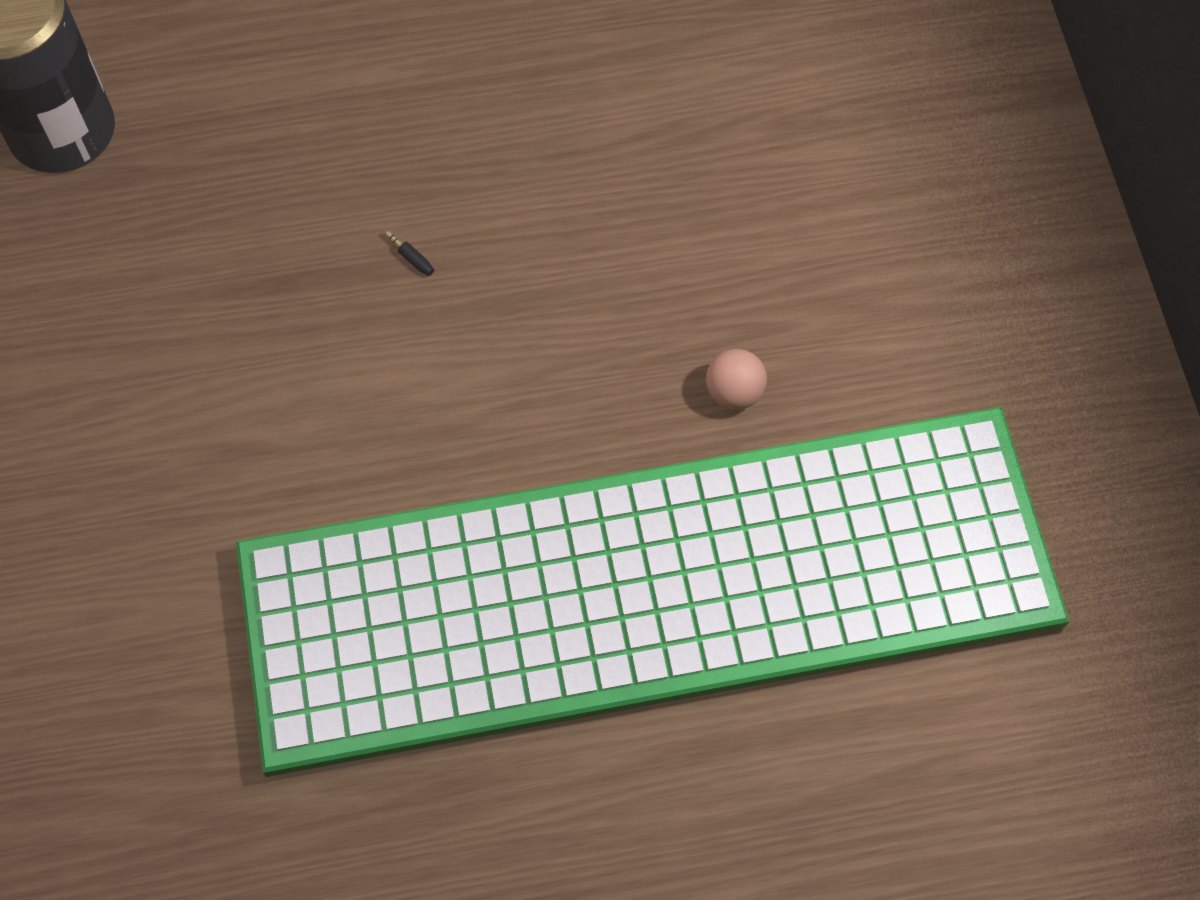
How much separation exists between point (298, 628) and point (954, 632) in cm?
35.0

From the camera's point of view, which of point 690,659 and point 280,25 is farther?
point 280,25

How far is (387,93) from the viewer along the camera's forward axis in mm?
1083

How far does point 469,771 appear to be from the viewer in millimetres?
911

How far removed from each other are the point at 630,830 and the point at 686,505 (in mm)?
179

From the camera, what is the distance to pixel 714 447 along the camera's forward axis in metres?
0.987

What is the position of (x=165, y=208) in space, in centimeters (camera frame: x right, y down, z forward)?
(-26.2, -14.6, 104.8)

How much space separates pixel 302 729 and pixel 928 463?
1.214 feet

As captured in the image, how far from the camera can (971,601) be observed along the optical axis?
93.3 cm

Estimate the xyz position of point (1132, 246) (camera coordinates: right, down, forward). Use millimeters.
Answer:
(319, -122, 1042)

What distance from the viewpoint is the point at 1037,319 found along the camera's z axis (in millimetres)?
1021

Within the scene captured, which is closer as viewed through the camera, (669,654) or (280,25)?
(669,654)

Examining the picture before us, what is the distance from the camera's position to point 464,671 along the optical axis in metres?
0.915

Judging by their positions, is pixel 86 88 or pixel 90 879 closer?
pixel 90 879

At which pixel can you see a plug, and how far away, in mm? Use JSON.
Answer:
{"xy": [412, 255], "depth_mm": 1026}

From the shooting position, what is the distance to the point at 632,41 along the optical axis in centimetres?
110.0

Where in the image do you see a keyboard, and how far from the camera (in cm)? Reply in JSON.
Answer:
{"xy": [640, 589], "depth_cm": 93.4}

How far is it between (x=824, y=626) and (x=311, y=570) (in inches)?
10.92

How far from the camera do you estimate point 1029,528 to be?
0.953 meters
